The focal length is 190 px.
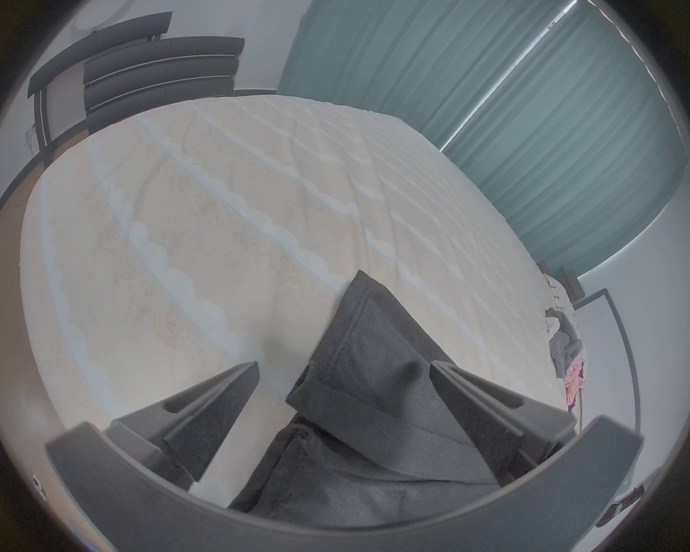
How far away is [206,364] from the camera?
0.264 feet

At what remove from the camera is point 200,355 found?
0.081 metres

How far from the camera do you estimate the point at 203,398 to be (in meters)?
0.049

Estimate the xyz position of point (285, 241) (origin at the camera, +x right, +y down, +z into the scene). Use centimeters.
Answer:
(-4.6, -2.7, 14.1)

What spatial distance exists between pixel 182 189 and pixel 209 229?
0.181 feet

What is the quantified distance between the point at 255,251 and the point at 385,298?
0.105m

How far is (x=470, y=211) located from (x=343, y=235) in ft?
1.628

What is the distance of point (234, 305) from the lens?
4.04 inches

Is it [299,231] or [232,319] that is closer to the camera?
[232,319]

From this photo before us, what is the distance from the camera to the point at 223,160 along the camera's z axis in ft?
0.510

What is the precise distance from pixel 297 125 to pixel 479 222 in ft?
1.722

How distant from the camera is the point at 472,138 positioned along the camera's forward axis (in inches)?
37.31

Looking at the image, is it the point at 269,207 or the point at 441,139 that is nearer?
the point at 269,207

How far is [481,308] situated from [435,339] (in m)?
0.133

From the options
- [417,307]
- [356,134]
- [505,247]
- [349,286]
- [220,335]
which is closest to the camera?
[220,335]

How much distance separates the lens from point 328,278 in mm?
142

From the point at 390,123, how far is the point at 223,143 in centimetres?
78.7

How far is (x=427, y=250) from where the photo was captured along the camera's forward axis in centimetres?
22.9

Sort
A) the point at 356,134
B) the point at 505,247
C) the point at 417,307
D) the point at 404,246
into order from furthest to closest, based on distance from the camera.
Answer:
the point at 505,247
the point at 356,134
the point at 404,246
the point at 417,307

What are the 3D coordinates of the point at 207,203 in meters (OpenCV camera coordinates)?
(-0.112, -0.060, 0.126)

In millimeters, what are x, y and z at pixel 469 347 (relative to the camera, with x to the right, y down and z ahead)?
(144, 82, 181)

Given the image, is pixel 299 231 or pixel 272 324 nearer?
pixel 272 324

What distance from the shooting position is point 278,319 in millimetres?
111
